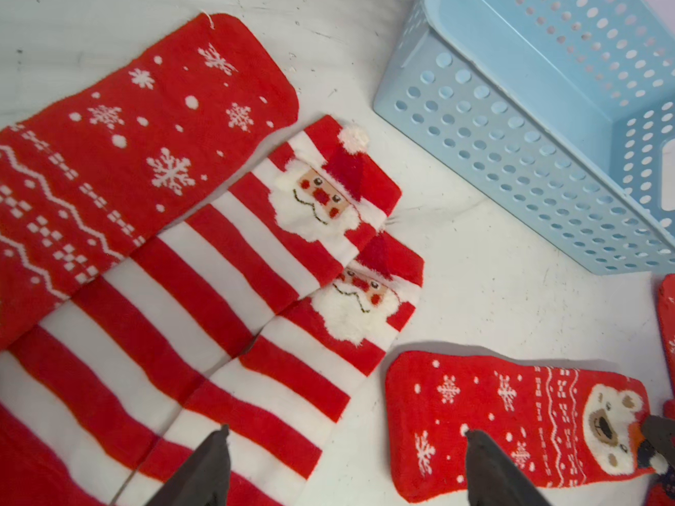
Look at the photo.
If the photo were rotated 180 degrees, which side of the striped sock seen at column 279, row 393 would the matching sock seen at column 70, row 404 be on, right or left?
right
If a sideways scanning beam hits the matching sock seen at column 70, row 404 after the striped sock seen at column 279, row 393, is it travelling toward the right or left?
left
